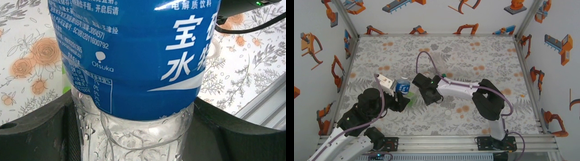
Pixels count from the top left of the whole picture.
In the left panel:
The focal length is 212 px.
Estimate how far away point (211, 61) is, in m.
0.39
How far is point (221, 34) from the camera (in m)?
0.41
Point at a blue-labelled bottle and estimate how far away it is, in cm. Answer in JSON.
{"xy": [136, 54], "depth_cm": 6.0}
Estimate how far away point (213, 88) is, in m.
0.37
